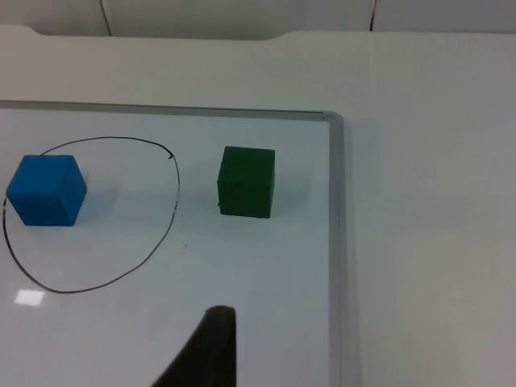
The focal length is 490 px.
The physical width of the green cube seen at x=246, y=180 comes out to five centimetres.
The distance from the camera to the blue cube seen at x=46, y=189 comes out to forty-five centimetres.
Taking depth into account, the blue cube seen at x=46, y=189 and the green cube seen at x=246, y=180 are eighteen centimetres apart.
